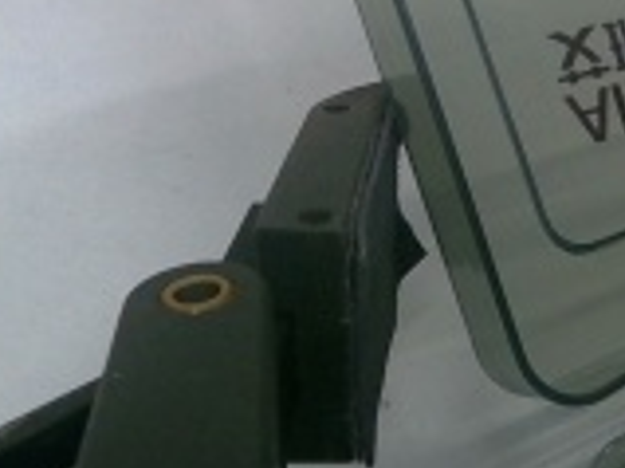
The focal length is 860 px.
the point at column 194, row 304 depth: 7.3 cm
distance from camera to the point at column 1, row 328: 11.8 cm
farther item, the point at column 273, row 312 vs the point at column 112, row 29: the point at column 112, row 29
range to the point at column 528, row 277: 11.8 cm
